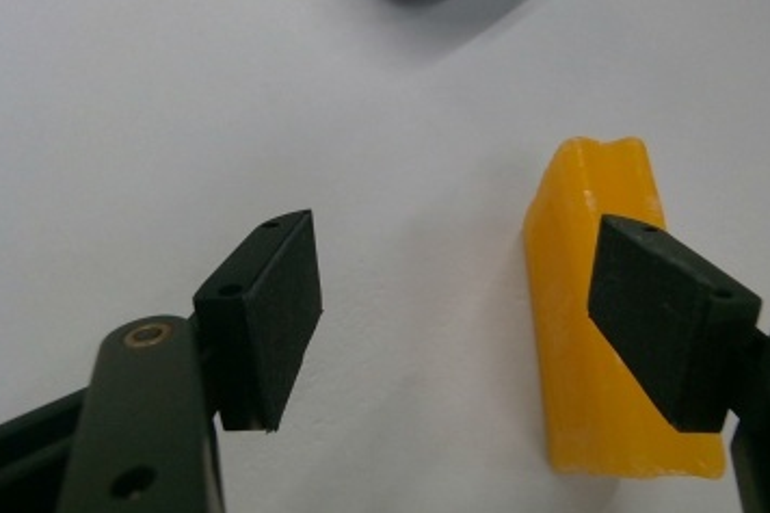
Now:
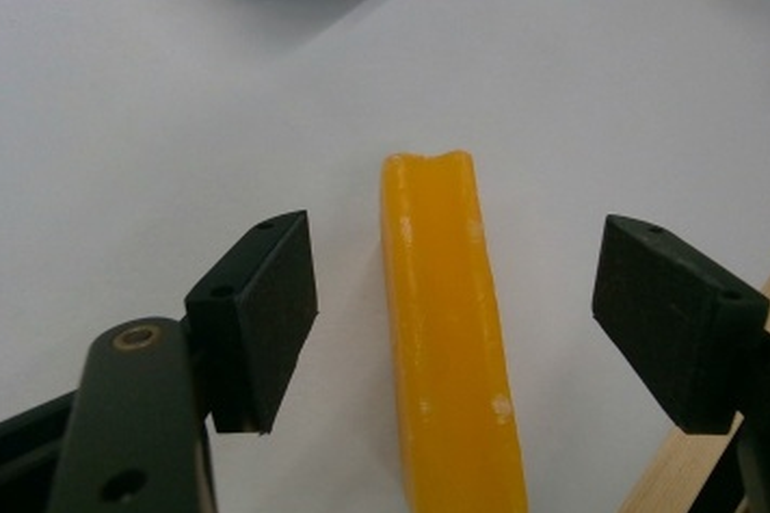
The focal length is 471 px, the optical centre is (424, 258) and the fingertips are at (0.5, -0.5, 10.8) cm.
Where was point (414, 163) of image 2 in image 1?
[591, 146]
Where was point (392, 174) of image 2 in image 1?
[572, 154]
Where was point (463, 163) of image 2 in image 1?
[637, 148]
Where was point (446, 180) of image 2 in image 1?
[622, 162]
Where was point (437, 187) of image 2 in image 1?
[614, 167]
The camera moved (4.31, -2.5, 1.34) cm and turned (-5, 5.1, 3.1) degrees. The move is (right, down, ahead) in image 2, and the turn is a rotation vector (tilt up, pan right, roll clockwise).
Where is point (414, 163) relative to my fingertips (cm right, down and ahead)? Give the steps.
Match in image 1: (591, 146)
Lens distortion: small
Corrected for the turn = (591, 146) rotated by (5, -5.1, -3.1) degrees = (541, 97)
Shift in x = 541 - 414 = 127 px
Pixels from centre = 541 - 424 = 117 px
Depth = (focal length · move right - pixels from centre · move ahead) / shift = (471 · 4.31 - 117 · 1.34) / 127 = (2030.01 - 156.78) / 127 = 1873.23 / 127 = 14.7 cm
Right of the camera = (x - centre x) · depth / focal length = (414 - 424) · 14.7 / 471 = -0.3 cm
Down from the camera = (y - centre y) · depth / focal length = (163 - 258) · 14.7 / 471 = -3.0 cm
From the fingertips = (right, down, depth) - fingertips = (-0.3, -3.0, 14.7) - (0.5, -0.5, 10.8) = (-0.8, -2.5, 3.9) cm
Between the fingers? no
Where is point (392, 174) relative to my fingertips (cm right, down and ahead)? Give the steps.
Match in image 1: (572, 154)
Lens distortion: small
Corrected for the turn = (572, 154) rotated by (5, -5.1, -3.1) degrees = (523, 106)
Shift in x = 523 - 392 = 131 px
Pixels from centre = 523 - 424 = 99 px
Depth = (focal length · move right - pixels from centre · move ahead) / shift = (471 · 4.31 - 99 · 1.34) / 131 = (2030.01 - 132.66) / 131 = 1897.35 / 131 = 14.5 cm
Right of the camera = (x - centre x) · depth / focal length = (392 - 424) · 14.5 / 471 = -1.0 cm
Down from the camera = (y - centre y) · depth / focal length = (174 - 258) · 14.5 / 471 = -2.6 cm
From the fingertips = (right, down, depth) - fingertips = (-1.0, -2.6, 14.5) - (0.5, -0.5, 10.8) = (-1.5, -2.1, 3.7) cm
Between the fingers? no
